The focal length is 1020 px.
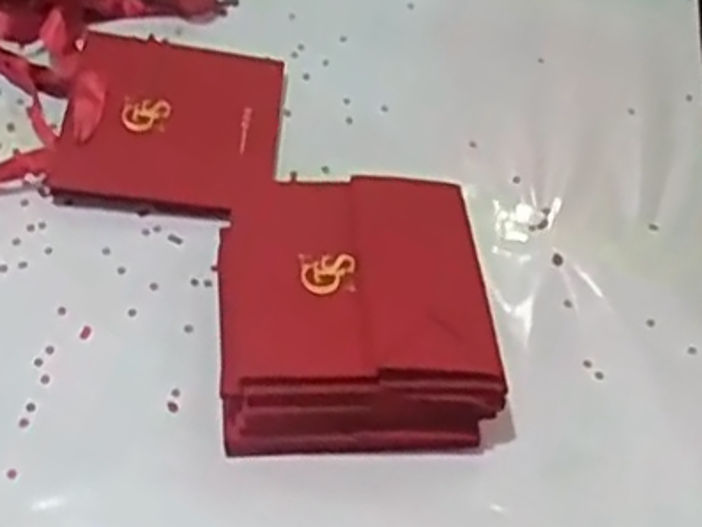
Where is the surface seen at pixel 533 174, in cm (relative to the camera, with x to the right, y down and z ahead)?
(12.3, -6.0, 70.1)

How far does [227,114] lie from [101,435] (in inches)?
10.03

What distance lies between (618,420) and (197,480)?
0.789 feet

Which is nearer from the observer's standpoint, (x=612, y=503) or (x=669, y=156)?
(x=612, y=503)

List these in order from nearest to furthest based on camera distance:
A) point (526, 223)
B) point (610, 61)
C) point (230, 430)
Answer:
point (230, 430), point (526, 223), point (610, 61)

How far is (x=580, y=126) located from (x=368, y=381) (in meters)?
0.31

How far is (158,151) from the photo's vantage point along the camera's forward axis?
0.66m

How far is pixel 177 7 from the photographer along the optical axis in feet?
2.50

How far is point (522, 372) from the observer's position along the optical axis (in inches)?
23.37

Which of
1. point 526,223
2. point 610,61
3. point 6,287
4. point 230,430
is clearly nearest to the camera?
point 230,430

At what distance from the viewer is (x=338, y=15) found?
782 millimetres

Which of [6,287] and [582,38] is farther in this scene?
[582,38]

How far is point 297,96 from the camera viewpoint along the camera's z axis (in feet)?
2.37

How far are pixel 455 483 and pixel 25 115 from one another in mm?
374

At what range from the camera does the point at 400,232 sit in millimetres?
592

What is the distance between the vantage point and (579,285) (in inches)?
25.47

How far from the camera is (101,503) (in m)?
0.52

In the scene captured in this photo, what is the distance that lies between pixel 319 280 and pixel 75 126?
214mm

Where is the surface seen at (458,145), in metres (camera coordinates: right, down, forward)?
(0.074, -0.081, 0.708)

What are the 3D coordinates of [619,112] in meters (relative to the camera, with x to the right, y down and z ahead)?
(0.196, -0.110, 0.759)

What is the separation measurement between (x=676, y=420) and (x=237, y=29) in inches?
16.57

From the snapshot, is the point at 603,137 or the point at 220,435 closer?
the point at 220,435

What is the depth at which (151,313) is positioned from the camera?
23.60 inches
